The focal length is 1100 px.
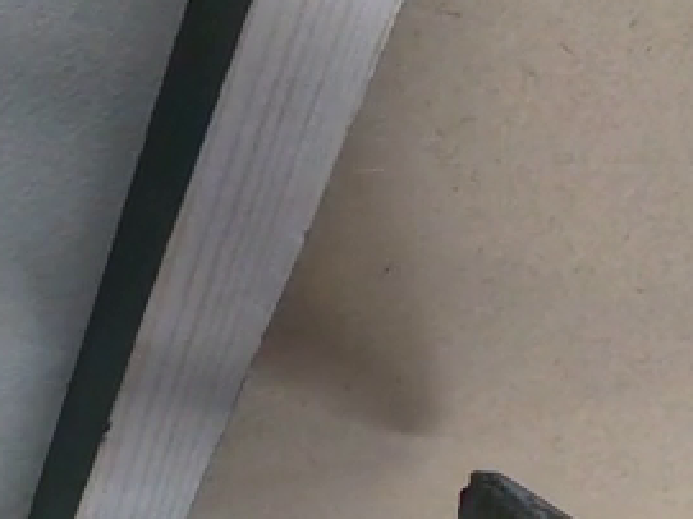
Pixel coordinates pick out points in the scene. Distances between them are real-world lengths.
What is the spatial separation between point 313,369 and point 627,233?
48mm

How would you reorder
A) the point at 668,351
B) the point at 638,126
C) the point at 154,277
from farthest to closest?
the point at 668,351 → the point at 638,126 → the point at 154,277

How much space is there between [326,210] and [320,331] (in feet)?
0.064

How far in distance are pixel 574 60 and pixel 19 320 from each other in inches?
3.09

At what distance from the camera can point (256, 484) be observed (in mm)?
168

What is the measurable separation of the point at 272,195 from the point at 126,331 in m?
0.026

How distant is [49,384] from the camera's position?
0.487ft

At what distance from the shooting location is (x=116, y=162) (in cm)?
13.4

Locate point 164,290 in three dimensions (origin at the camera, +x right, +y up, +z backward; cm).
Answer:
(-2.2, -0.4, -13.2)

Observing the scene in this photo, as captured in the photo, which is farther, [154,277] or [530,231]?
[530,231]

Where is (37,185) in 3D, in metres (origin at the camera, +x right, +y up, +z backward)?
(-0.038, 0.009, -0.131)

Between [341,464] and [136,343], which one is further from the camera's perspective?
[341,464]

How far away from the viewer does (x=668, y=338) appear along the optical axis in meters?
0.176

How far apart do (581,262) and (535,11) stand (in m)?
0.041

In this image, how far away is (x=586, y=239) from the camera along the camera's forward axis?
16.0 cm

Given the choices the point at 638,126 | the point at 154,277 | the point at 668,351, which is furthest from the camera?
the point at 668,351

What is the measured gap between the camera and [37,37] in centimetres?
12.2

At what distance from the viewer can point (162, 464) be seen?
0.147 meters

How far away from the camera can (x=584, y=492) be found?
7.58 inches

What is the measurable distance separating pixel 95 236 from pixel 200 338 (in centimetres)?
1.9

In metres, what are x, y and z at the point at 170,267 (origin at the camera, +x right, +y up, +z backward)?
(-0.021, -0.001, -0.131)

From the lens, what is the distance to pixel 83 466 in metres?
0.146
